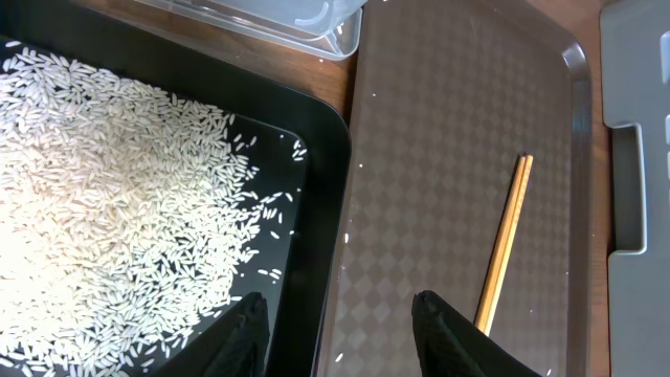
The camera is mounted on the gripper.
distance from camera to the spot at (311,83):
23.5 centimeters
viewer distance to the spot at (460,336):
6.6 centimeters
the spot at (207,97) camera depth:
19.7 centimeters
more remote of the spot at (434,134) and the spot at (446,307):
the spot at (434,134)
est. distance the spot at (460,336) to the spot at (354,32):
22.9 centimeters
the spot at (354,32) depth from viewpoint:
24.5 centimeters
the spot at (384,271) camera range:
24.9 centimeters
